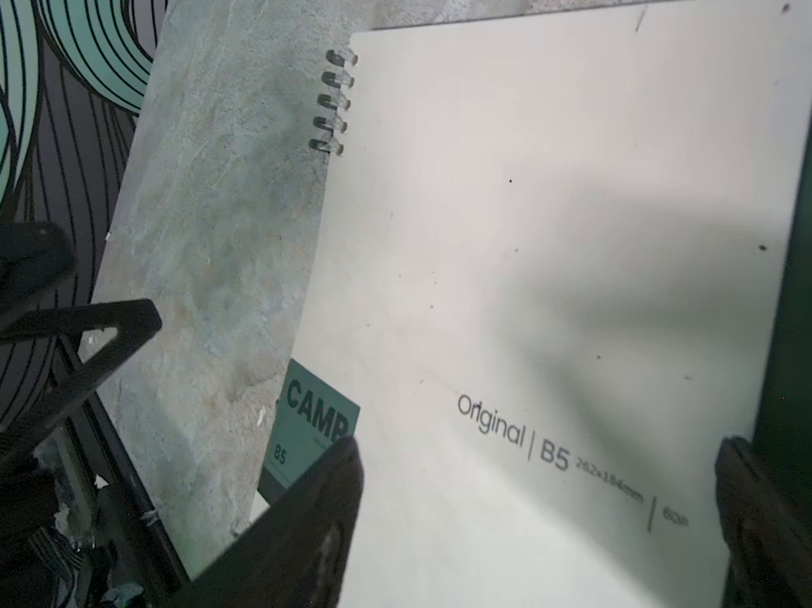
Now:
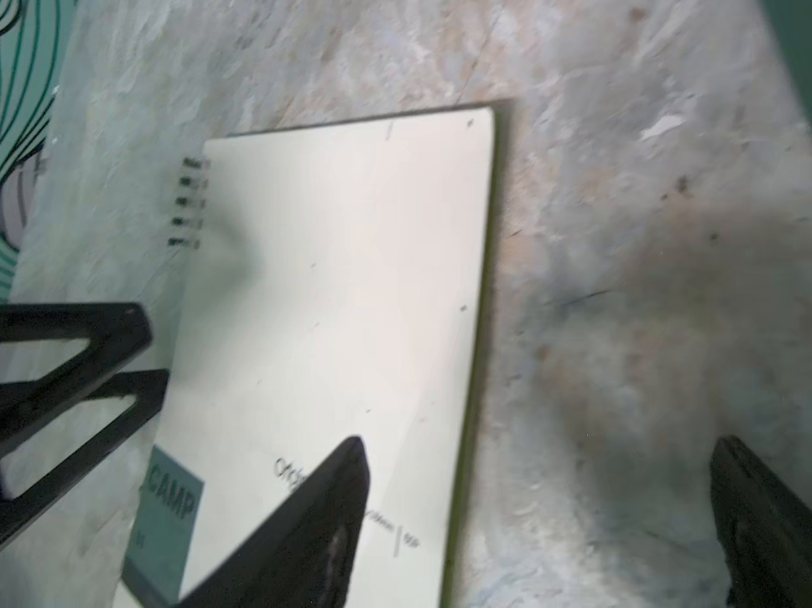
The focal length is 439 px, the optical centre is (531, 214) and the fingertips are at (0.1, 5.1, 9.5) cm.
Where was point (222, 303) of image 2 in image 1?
[377, 216]
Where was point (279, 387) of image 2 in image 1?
[460, 316]
